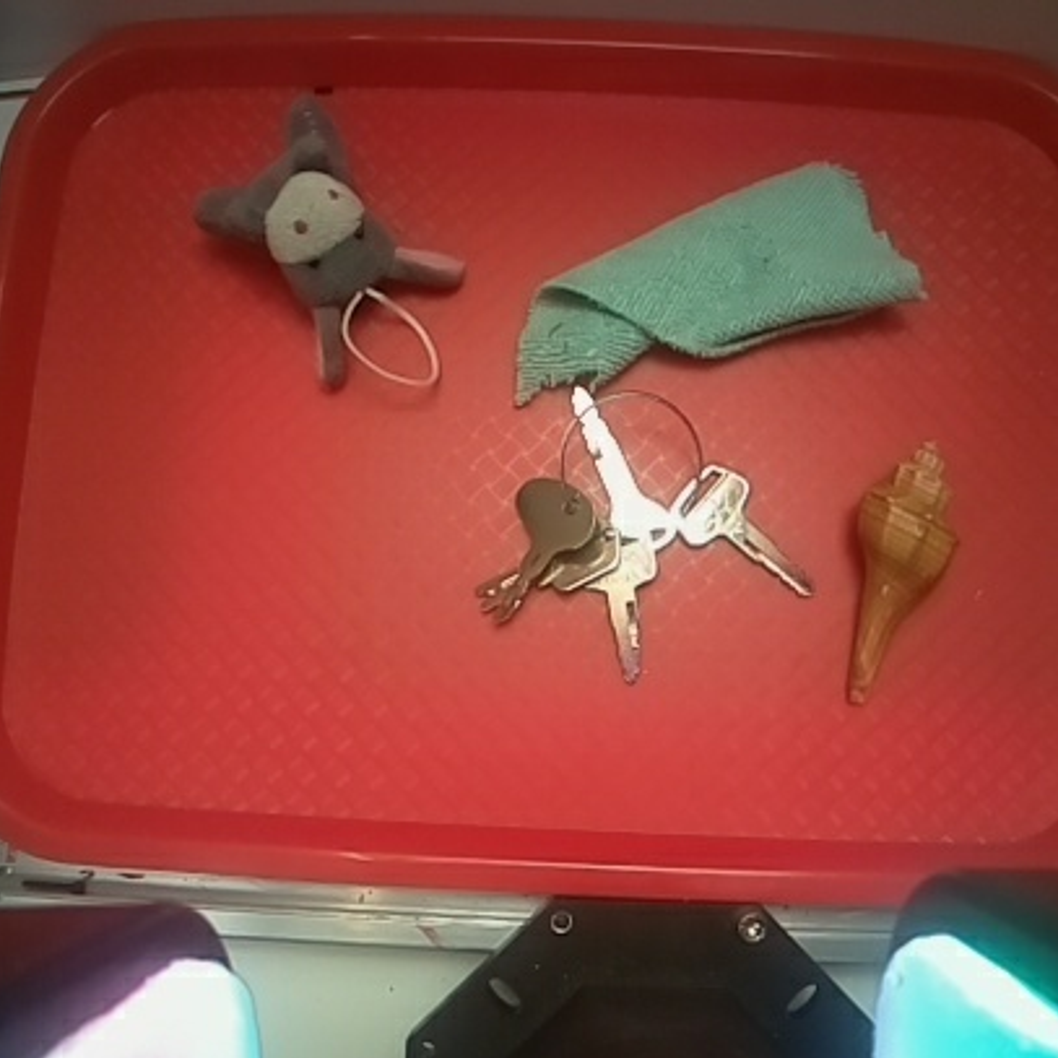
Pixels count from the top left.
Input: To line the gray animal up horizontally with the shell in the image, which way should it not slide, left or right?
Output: left
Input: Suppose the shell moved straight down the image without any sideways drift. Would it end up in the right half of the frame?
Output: yes
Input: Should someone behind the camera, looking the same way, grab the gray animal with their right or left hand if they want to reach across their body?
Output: right
